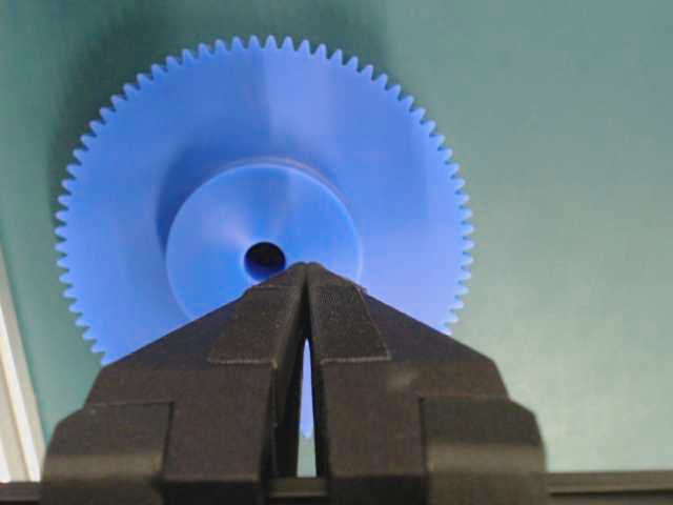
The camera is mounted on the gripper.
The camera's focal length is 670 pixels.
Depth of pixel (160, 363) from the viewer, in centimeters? It's roughly 9.8 centimeters from the lens.
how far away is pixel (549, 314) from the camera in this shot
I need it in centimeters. I'd say 23.5 centimeters.
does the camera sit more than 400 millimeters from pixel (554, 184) No
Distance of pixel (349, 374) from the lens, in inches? Somewhere near 3.7 inches.
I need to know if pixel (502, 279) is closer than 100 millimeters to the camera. No
